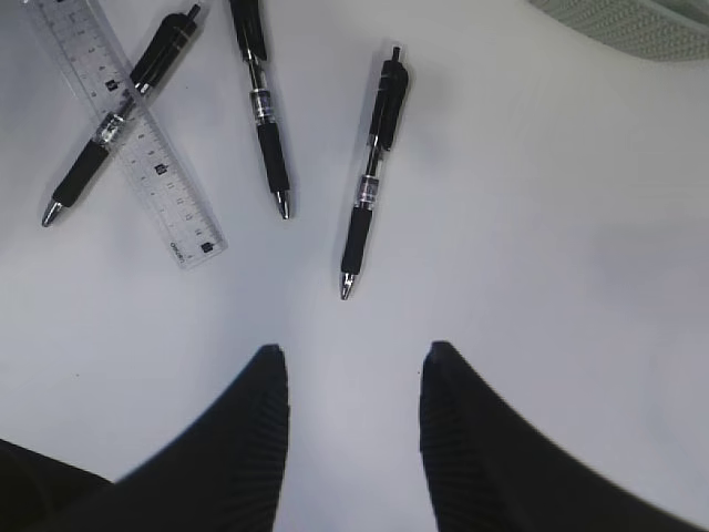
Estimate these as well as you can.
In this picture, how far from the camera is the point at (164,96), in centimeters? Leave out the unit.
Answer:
30.7
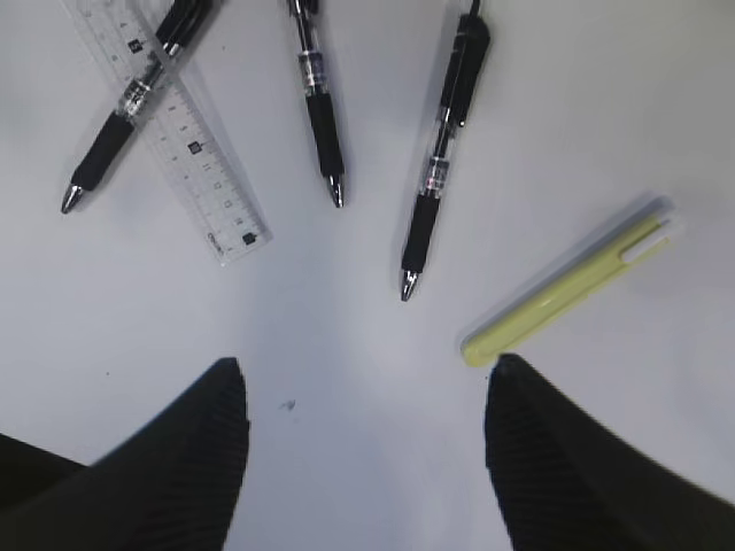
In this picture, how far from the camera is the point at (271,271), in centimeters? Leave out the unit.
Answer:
28.8
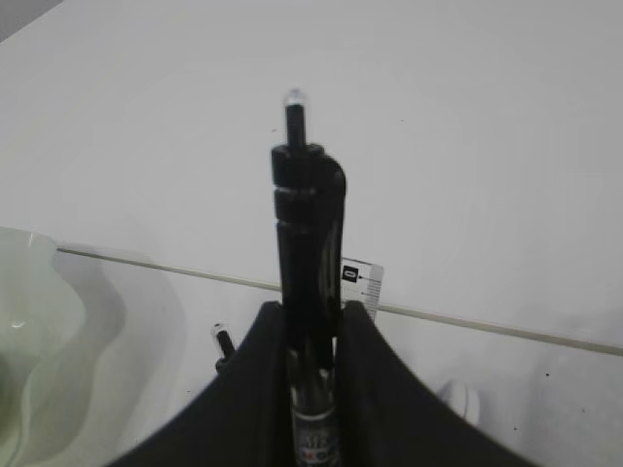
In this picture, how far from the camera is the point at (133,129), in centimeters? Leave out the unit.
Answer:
49.1
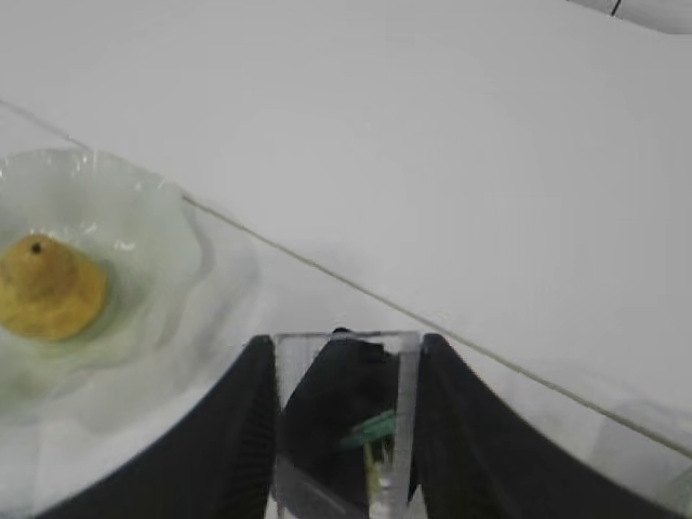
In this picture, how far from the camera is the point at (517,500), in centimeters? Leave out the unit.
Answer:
6.2
